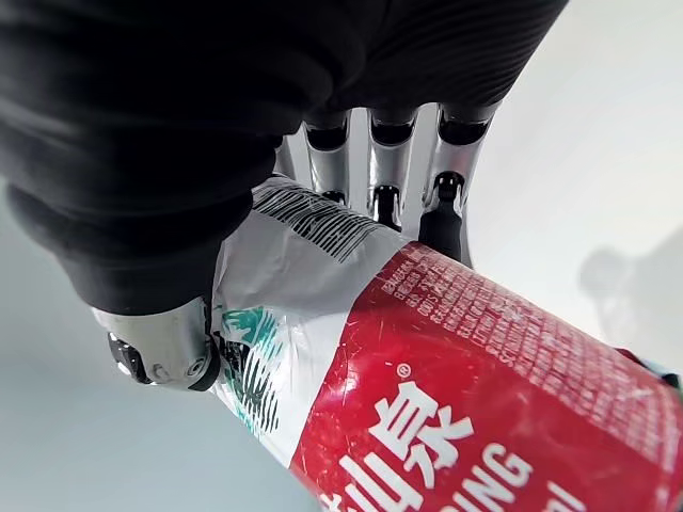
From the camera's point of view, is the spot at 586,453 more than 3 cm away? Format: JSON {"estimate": true}
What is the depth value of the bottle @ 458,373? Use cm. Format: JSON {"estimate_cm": 7.3}
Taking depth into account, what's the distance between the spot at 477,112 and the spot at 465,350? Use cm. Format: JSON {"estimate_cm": 7.6}
